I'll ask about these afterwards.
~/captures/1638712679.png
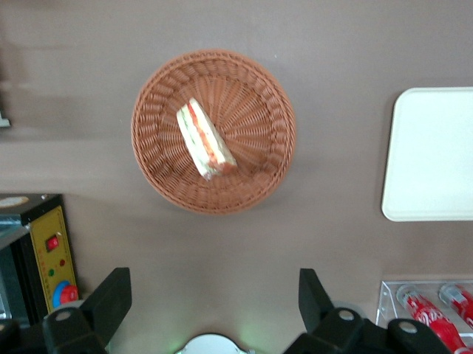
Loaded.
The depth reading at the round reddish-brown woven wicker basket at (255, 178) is 56.4 centimeters.
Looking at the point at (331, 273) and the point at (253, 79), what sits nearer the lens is the point at (253, 79).
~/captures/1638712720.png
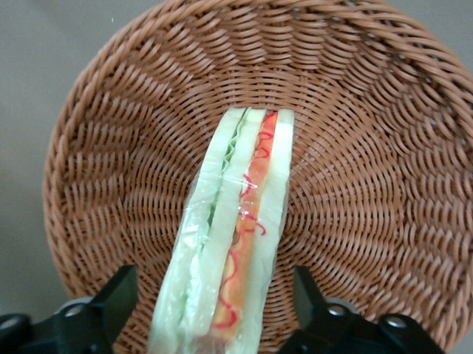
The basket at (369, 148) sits 20.9 centimeters from the camera.
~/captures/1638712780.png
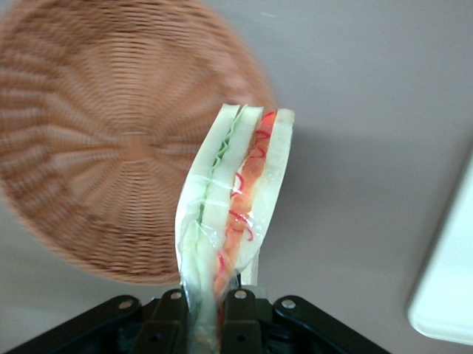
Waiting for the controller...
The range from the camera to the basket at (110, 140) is 30.7 centimeters.
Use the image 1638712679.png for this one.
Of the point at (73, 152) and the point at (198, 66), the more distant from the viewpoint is the point at (73, 152).
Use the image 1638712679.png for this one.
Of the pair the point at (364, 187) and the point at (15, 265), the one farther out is the point at (364, 187).
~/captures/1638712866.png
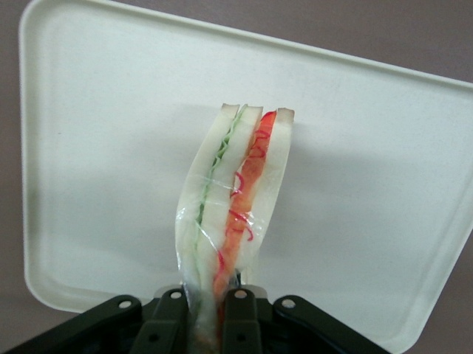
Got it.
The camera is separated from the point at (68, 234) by 25.7 centimeters.
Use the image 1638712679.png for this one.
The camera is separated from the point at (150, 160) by 53.7 centimeters.
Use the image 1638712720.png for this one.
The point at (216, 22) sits 17.2 centimeters from the camera.
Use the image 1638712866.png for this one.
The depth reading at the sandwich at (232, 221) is 13.0 centimeters.
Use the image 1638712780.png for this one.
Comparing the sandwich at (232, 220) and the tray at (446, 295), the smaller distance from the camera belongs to the sandwich.
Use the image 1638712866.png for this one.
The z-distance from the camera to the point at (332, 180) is 24.4 centimeters.
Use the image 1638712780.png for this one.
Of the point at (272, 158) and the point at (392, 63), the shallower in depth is the point at (272, 158).
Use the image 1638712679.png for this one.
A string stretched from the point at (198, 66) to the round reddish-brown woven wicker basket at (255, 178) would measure 22.9 centimeters.
